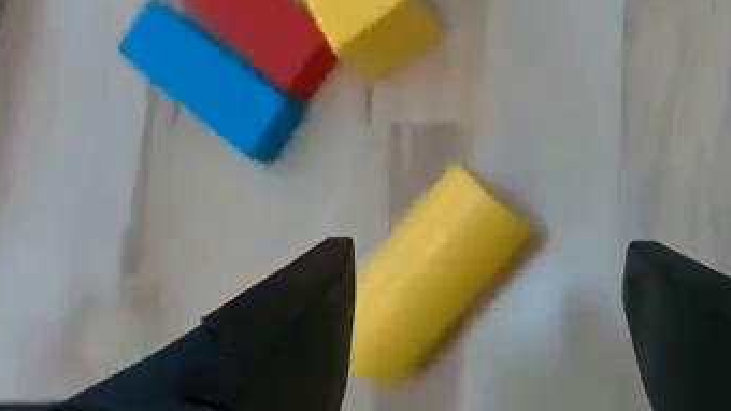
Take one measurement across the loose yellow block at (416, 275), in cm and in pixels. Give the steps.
True size ~ 3.3 cm
Opposite edges: (382, 243), (466, 320)
Size in the image = sqrt((466 - 382)**2 + (320 - 243)**2) = 114 px
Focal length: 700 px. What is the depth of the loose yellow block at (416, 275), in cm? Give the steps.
Distance = focal length * true size / size in the image = 700 * 3.3 / 114 = 20.3 cm
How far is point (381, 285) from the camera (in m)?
0.19
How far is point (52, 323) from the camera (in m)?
0.26
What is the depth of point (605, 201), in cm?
20.3
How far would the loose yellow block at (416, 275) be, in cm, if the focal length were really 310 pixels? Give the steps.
Distance = focal length * true size / size in the image = 310 * 3.3 / 114 = 9.0 cm
